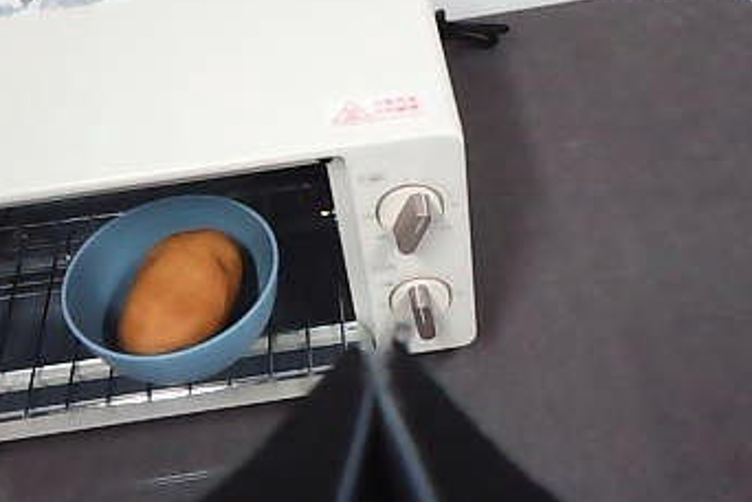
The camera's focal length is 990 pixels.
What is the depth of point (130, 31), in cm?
60.9
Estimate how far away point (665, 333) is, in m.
0.656
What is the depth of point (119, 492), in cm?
60.1
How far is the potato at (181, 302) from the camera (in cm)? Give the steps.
Physical size ~ 7.4 cm
Opposite edges: (159, 354), (211, 233)
Size in pixels = sqrt((211 - 159)**2 + (354 - 233)**2) = 132 px
Distance from the camera = focal length * physical size / size in pixels = 990 * 7.4 / 132 = 55.5 cm
